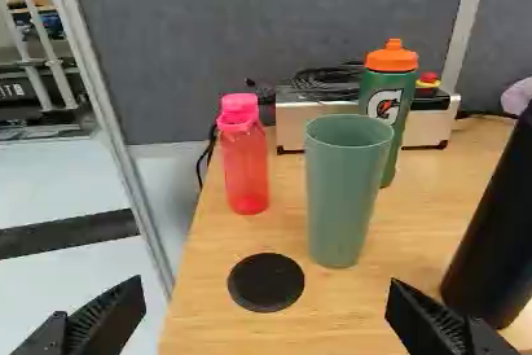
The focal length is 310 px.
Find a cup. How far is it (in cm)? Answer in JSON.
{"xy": [347, 194], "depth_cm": 31.5}
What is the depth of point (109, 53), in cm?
71.7
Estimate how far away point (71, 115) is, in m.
2.699
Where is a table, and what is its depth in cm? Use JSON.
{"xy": [209, 337], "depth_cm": 32.0}
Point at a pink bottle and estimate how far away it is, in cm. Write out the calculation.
Location: (243, 166)
Edge pixels: (236, 94), (252, 214)
Span in the image = sqrt((252 - 236)^2 + (214 - 94)^2) = 121 px
Real span: about 17.6 cm
Distance from the camera = focal length * real span / span in the image = 310 * 17.6 / 121 = 45.1 cm
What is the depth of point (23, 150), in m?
2.443
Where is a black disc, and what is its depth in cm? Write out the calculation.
Location: (266, 284)
Edge pixels: (227, 283), (304, 283)
Span in the image = 304 - 227 = 77 px
Real span: about 9.3 cm
Distance from the camera = focal length * real span / span in the image = 310 * 9.3 / 77 = 37.4 cm
